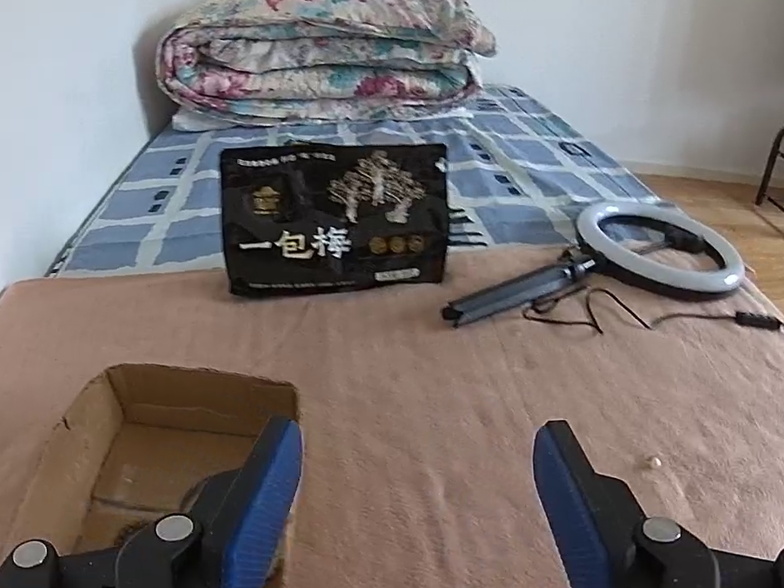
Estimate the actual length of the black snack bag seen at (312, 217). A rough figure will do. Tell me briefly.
close to 9 inches
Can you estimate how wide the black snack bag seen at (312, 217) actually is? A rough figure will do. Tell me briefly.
Approximately 6 inches.
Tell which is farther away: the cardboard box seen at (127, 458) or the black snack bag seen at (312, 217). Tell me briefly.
The black snack bag.
